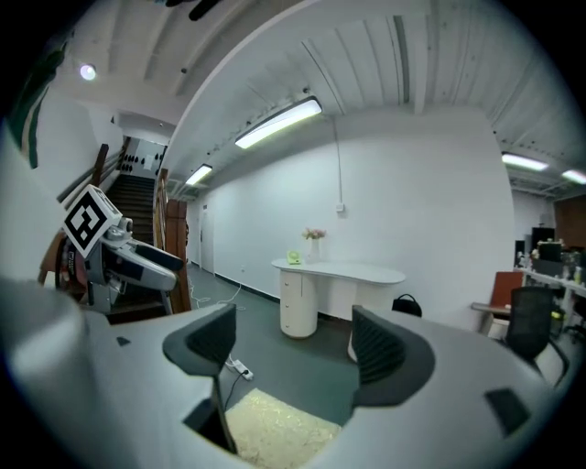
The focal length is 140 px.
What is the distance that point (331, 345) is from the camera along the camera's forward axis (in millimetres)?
1096

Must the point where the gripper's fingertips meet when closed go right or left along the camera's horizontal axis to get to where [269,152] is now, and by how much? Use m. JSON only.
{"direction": "left", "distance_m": 0.415}

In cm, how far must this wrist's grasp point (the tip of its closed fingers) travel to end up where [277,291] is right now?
206.8

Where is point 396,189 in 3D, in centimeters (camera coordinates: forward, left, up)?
(117.0, -103.9, 46.0)

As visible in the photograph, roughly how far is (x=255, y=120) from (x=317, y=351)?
9.357 feet

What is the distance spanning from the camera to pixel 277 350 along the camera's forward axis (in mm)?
1038

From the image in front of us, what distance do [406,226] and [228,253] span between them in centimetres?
308.4

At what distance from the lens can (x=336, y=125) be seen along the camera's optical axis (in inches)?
59.65

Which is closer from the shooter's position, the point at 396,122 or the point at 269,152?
the point at 396,122

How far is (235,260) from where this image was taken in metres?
2.670

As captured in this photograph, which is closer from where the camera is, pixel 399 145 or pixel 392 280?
pixel 392 280

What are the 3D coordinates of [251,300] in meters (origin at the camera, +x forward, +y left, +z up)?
(2.046, 0.684, -1.065)

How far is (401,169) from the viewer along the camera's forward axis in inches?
44.55

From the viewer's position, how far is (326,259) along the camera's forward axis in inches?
62.30

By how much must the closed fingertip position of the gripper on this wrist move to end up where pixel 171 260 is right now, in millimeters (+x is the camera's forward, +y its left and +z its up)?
(84, 204, 8)

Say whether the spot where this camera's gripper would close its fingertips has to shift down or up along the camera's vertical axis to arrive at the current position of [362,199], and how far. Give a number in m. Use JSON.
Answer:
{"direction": "up", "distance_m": 0.433}

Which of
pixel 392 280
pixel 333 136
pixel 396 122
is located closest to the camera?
pixel 392 280

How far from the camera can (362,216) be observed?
4.499 feet

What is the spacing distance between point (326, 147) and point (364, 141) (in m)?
0.488

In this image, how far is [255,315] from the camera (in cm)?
162.3

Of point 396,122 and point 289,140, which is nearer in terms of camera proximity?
point 396,122

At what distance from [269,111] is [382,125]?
140.8cm

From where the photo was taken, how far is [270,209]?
210.8cm

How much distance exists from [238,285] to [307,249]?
178.3 centimetres

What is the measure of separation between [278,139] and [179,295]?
2.544m

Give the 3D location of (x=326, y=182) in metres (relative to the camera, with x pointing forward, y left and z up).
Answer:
(1.594, -0.394, 0.631)

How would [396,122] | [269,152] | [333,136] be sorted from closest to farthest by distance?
[396,122] < [333,136] < [269,152]
